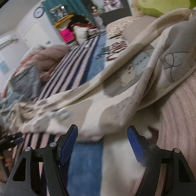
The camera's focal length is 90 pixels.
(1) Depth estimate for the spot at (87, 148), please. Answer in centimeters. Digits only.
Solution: 15.5
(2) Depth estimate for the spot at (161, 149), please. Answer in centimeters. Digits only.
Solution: 5.9
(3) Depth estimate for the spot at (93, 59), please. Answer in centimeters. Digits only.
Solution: 43.7
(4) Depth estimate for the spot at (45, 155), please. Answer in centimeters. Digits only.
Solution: 5.5
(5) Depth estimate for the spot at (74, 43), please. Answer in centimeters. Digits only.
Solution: 225.8
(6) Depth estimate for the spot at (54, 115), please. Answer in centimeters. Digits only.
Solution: 23.4
